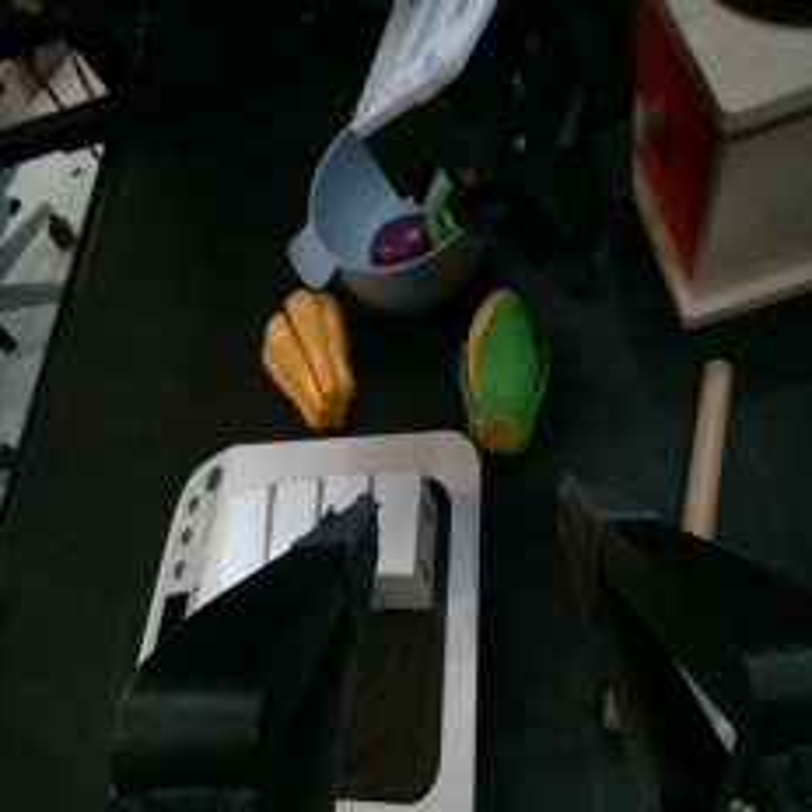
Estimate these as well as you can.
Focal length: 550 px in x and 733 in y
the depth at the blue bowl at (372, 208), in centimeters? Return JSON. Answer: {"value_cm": 32.9}
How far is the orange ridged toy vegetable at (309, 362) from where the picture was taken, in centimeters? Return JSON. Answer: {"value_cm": 28.1}
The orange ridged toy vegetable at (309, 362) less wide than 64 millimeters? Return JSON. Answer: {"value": true}
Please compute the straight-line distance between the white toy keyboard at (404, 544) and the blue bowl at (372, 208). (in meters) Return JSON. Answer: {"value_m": 0.185}
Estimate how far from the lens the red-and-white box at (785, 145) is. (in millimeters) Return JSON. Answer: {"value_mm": 203}
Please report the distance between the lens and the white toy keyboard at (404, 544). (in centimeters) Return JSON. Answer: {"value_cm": 20.5}
